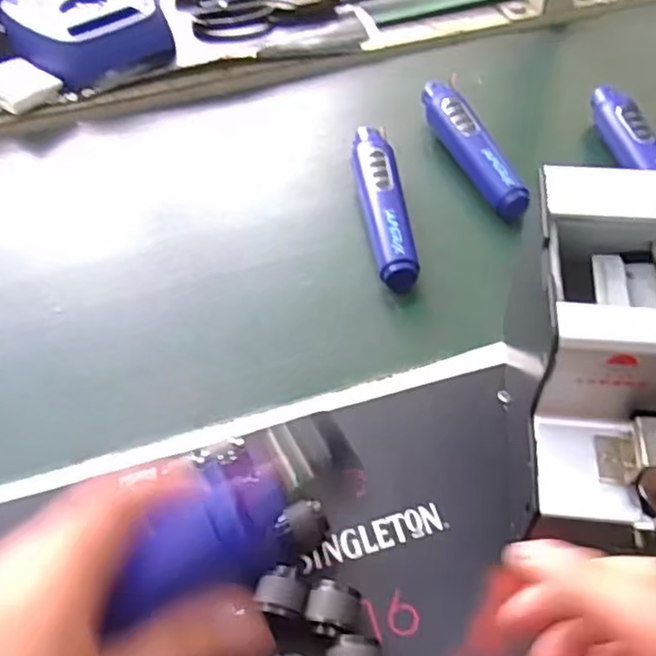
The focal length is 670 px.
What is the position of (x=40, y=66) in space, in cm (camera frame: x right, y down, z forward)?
(-29.7, -27.0, 70.7)

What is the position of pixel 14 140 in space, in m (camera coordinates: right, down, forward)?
(-0.317, -0.190, 0.693)

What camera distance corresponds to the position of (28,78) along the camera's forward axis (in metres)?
0.69

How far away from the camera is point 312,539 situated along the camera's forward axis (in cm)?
37.8

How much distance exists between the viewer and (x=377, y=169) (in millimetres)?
572

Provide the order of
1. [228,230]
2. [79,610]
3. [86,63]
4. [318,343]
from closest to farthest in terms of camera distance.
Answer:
[79,610], [318,343], [228,230], [86,63]

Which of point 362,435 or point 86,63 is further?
point 86,63

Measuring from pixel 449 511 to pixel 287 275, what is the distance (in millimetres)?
239

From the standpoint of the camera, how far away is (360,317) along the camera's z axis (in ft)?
1.71

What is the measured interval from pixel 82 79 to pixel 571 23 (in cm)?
54.5

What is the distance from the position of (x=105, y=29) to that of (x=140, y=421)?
1.462 feet

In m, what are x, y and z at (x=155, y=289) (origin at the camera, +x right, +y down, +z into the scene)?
(-0.136, -0.030, 0.534)

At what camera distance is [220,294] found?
21.12 inches

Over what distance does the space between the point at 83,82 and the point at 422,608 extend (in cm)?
62.7

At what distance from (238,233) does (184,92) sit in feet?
0.70

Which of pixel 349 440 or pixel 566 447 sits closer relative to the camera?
pixel 566 447

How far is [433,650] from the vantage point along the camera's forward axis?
35.7 centimetres

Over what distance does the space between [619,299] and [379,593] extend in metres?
0.21

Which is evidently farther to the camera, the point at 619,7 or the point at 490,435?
the point at 619,7

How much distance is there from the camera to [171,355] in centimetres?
50.8

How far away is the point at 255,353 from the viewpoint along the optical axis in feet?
1.67

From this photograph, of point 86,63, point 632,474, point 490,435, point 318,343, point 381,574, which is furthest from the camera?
point 86,63

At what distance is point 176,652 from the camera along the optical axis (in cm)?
24.5
